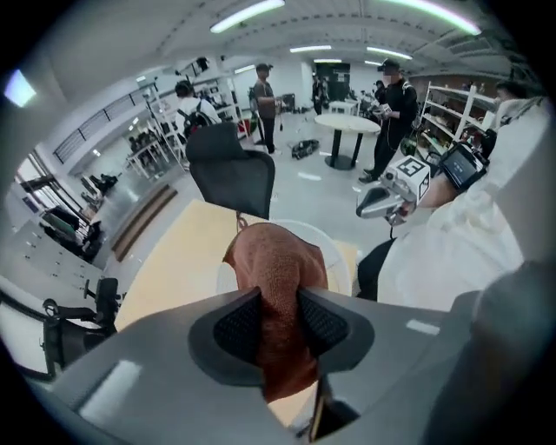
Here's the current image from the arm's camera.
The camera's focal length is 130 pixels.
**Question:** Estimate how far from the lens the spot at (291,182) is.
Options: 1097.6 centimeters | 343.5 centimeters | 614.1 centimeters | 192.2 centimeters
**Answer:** 192.2 centimeters

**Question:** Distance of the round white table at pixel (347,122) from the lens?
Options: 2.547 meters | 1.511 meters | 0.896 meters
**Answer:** 1.511 meters

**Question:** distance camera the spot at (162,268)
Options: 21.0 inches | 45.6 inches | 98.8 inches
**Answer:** 21.0 inches

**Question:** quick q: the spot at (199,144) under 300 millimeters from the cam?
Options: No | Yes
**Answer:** No

